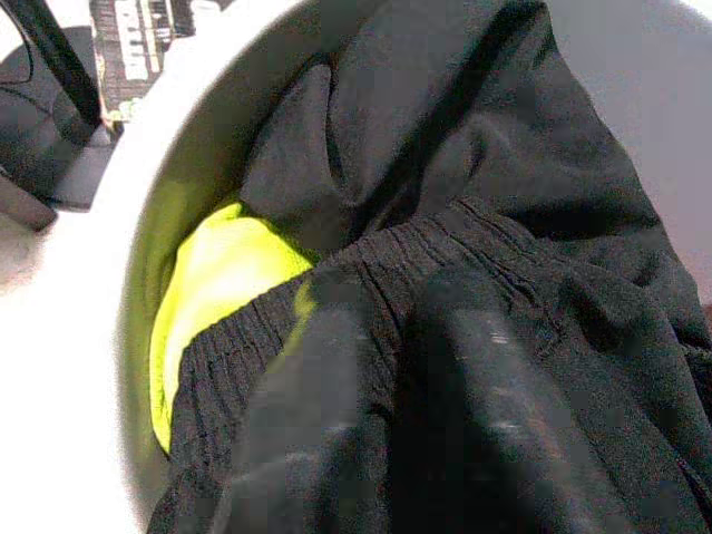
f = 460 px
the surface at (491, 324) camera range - 69 mm
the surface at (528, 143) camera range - 148 mm
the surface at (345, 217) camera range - 131 mm
